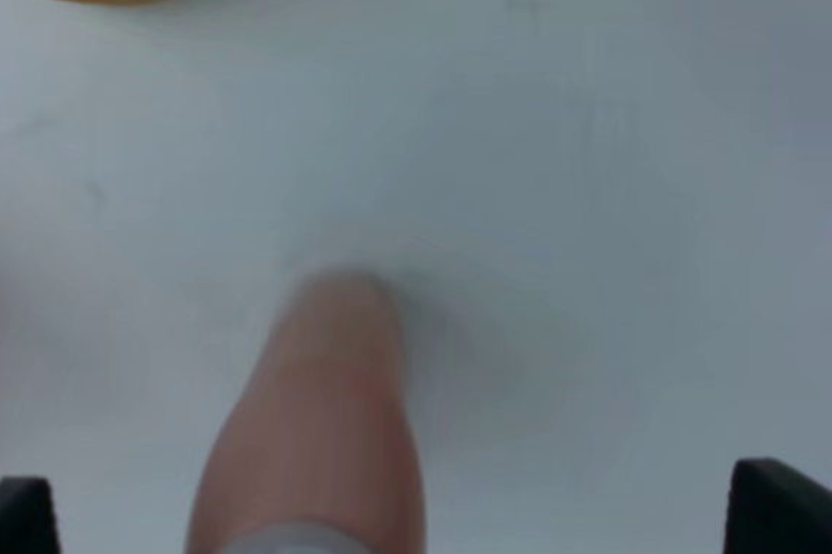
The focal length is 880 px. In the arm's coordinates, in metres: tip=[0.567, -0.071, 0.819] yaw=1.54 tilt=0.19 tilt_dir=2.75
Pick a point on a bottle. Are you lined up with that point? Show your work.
Bottle: at (305, 540)
Spot straight below the gripper: (394, 515)
Gap right in the picture ≈ -0.012 m
Gap up in the picture ≈ 0.004 m
Picture right, in the arm's axes = (cos(yaw), sin(yaw)) = (cos(1.54), sin(1.54)) = (0.031, 1.000)
Picture up, in the arm's axes = (-sin(yaw), cos(yaw)) = (-1.000, 0.031)
Move = gap right × picture right + gap up × picture up = -0.012 × (0.031, 1.000) + 0.004 × (-1.000, 0.031) = (-0.004, -0.012) m
New position = tip + move = (0.567, -0.071) + (-0.004, -0.012) = (0.563, -0.083) m
Distance to move = √((-0.004)² + (-0.012)²) = 0.013 m
Lined up (within 0.02 m)? 0.013 < 0.02, so yes
